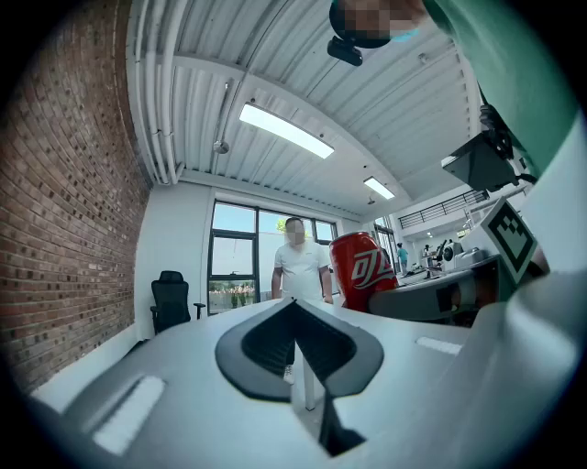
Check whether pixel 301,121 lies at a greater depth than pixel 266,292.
no
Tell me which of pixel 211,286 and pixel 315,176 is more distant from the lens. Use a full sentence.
Of the two, pixel 211,286 and pixel 315,176, the farther is pixel 315,176.
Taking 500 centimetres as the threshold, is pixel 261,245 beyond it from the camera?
no
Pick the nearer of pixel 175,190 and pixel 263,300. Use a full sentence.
Of the two, pixel 175,190 and pixel 263,300, the one nearest the camera is pixel 175,190.
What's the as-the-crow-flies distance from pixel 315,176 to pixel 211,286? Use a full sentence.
The 3D distance between pixel 315,176 and pixel 211,286 comes to 284 centimetres.
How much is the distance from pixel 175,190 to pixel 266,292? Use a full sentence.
As the crow flies, pixel 175,190 to pixel 266,292 is 253 centimetres.
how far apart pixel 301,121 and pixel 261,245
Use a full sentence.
The distance of pixel 301,121 from pixel 261,245 is about 232 centimetres.
